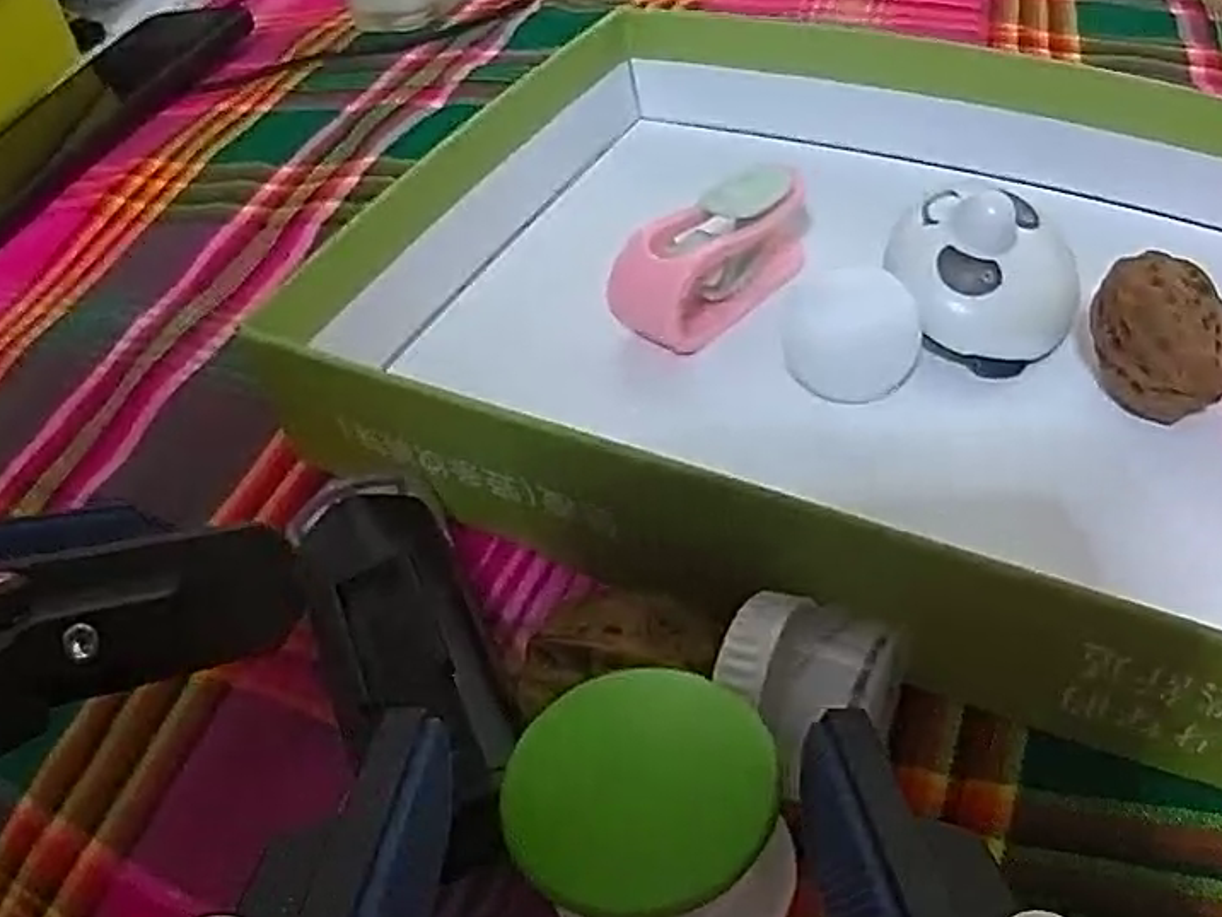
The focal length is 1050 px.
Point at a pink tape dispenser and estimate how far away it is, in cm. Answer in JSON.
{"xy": [710, 270], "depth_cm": 20.6}
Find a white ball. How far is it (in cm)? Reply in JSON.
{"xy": [850, 333], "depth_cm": 18.5}
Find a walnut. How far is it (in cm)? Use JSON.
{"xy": [599, 654], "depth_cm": 14.2}
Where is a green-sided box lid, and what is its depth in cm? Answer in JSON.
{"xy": [352, 390], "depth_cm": 17.7}
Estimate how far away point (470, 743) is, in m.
0.14
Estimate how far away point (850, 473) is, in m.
0.18
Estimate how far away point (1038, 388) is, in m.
0.19
